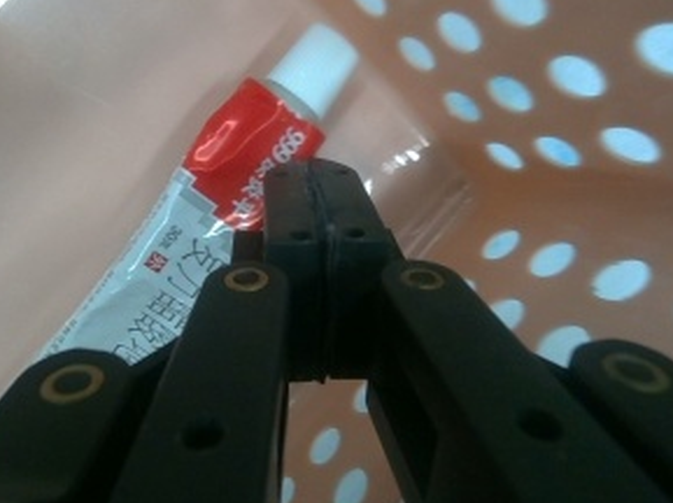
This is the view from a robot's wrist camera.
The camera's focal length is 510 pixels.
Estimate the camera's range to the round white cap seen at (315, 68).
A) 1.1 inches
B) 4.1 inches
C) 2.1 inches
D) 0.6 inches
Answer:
B)
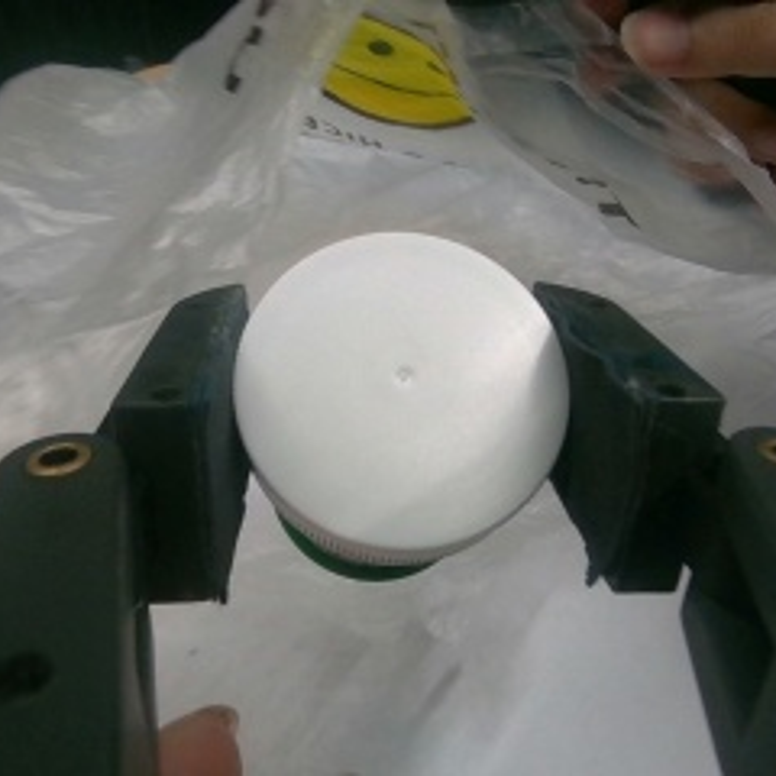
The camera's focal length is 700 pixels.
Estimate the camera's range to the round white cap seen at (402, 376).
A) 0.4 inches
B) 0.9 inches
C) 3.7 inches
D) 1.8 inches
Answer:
C)
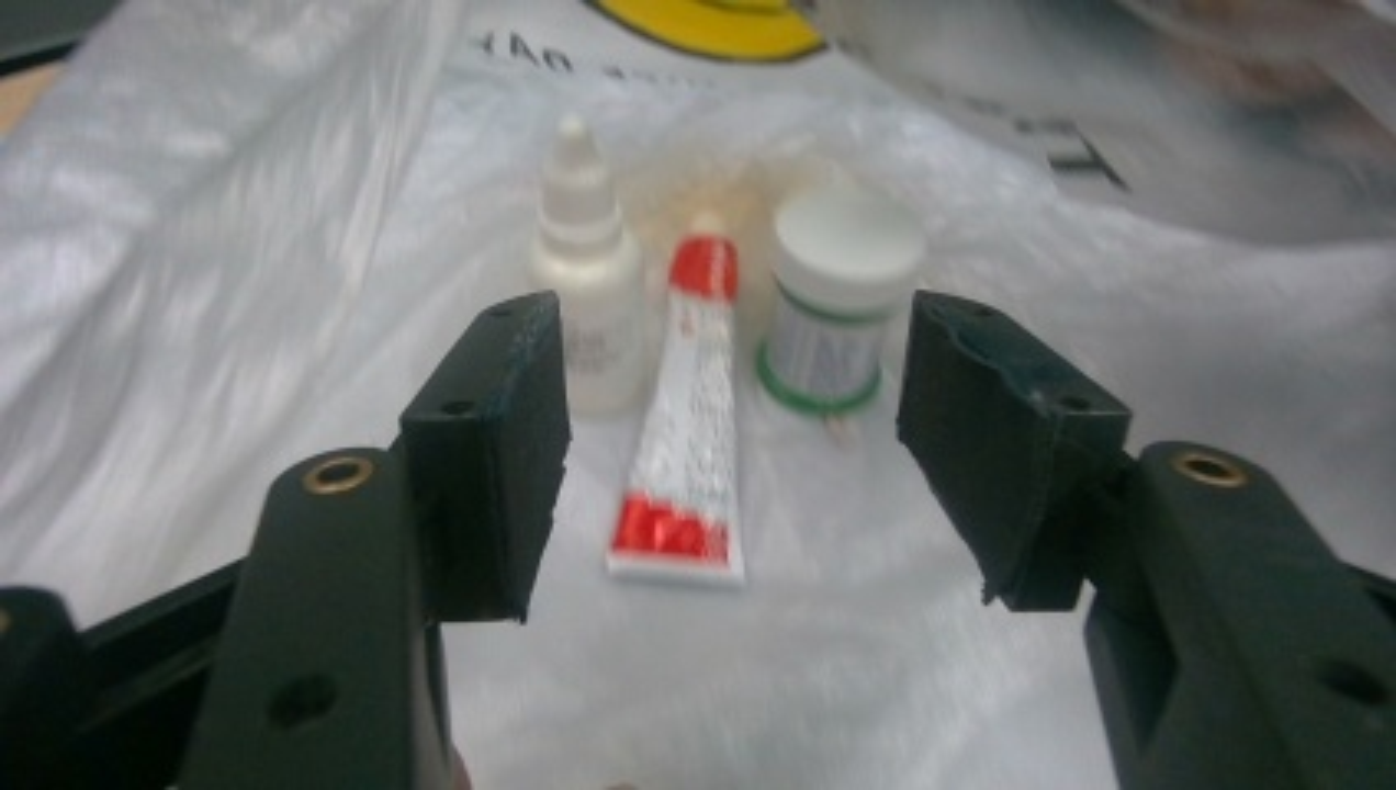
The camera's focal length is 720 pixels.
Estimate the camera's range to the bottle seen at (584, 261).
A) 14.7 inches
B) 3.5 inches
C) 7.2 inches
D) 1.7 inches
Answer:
C)
